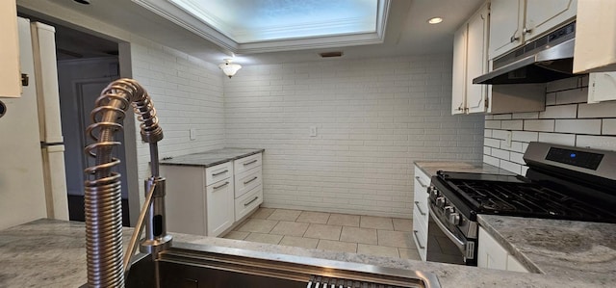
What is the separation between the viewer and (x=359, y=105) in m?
3.59

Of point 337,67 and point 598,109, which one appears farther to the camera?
point 337,67

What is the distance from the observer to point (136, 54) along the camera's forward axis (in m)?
2.57

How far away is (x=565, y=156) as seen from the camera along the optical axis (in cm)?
149

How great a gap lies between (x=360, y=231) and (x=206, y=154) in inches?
80.6

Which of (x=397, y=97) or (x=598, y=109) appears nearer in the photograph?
(x=598, y=109)

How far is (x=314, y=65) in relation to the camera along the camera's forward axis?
3.68 m

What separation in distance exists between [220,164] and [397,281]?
2423 mm

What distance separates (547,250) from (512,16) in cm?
136

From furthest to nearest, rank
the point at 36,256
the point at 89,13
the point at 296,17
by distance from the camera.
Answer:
the point at 296,17, the point at 89,13, the point at 36,256

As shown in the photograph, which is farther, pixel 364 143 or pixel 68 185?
pixel 68 185

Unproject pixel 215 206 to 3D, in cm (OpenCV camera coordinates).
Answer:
(-94, 63, 275)

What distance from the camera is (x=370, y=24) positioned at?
9.75 ft

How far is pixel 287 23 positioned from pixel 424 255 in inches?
105

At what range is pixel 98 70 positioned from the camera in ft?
12.8

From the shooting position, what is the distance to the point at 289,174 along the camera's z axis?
3904 millimetres

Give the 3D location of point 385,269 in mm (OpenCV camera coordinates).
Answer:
(209, 338, 736)

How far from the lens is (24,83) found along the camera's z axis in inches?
49.0

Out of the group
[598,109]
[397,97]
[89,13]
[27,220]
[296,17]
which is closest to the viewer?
[27,220]

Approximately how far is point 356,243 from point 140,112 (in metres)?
2.63

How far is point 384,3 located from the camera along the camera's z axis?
80.4 inches

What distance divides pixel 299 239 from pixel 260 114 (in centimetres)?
186

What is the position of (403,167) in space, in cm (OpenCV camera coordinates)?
(123, 30, 351)
